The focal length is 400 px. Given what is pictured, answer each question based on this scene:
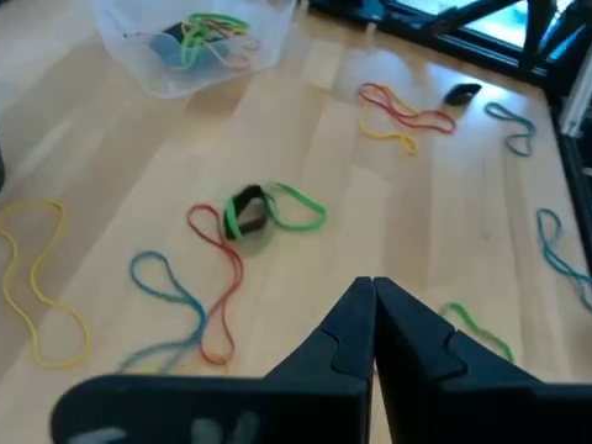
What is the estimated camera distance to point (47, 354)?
0.274 meters

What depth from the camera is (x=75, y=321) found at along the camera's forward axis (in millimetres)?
290

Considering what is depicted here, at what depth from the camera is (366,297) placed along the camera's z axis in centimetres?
8.9

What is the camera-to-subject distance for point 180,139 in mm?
407

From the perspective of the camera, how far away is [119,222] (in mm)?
341

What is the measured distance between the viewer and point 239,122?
0.437 meters

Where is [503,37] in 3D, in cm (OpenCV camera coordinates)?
(35.1, -31.1, 64.9)

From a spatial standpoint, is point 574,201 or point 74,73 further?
point 574,201

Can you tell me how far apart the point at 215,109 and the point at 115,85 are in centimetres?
10.5

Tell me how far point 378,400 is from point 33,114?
0.399 m

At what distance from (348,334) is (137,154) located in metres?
0.362

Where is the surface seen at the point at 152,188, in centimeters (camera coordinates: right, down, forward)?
(-12.8, -3.0, 36.7)

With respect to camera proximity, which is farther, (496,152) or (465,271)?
(496,152)

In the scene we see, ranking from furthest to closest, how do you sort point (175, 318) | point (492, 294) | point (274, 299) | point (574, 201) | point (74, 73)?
point (574, 201) > point (74, 73) > point (492, 294) > point (274, 299) > point (175, 318)

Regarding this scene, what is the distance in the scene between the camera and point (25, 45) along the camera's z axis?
44.2 cm

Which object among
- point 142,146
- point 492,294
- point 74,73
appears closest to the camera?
point 492,294

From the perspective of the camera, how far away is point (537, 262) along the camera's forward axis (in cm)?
40.2

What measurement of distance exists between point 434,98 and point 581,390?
56.6 cm

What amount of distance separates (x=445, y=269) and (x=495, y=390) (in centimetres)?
35.9

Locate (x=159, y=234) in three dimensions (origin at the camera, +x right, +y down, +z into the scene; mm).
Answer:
(-113, 11, 341)

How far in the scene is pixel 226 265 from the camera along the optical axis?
1.101ft

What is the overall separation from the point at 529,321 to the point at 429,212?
0.141 meters

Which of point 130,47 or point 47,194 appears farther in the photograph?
point 130,47
